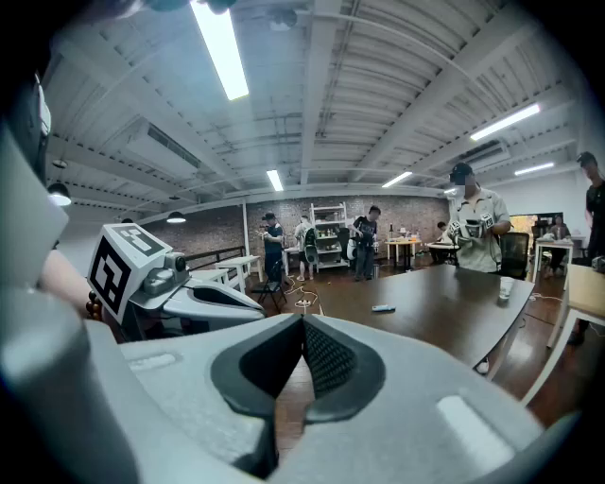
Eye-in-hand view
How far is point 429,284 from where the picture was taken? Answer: roughly 0.68 m
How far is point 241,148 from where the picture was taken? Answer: roughly 2.41 m
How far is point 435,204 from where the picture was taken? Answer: roughly 4.47 m
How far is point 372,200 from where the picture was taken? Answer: roughly 4.37 m
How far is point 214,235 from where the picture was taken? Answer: roughly 4.21 m
